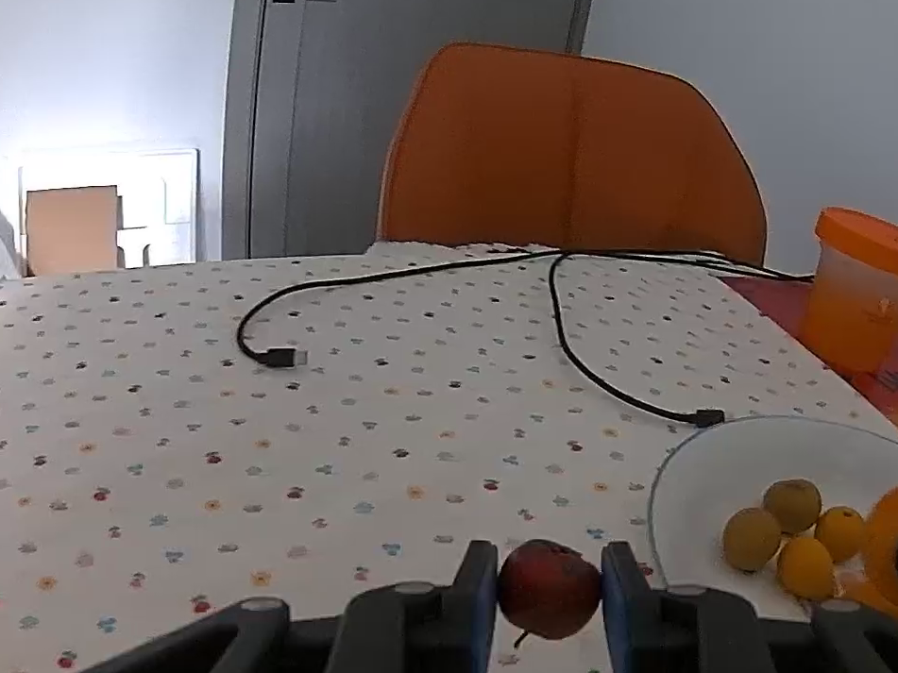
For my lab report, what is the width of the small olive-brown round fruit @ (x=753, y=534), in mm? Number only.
28
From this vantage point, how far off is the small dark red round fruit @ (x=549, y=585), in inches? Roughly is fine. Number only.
5
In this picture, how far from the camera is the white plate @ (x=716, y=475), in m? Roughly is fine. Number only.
0.31
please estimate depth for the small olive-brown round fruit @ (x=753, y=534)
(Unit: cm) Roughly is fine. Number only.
28
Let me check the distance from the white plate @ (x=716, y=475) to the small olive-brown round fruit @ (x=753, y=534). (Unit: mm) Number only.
36
